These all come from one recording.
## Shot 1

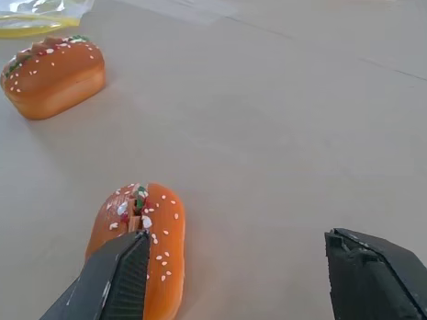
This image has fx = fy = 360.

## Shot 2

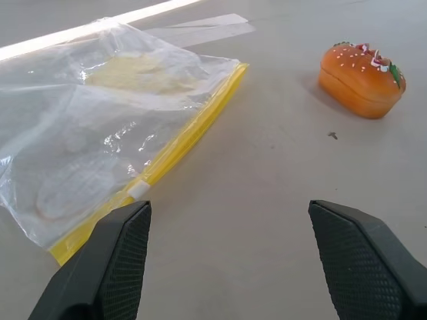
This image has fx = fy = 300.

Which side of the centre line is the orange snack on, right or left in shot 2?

right

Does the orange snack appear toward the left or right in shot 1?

left

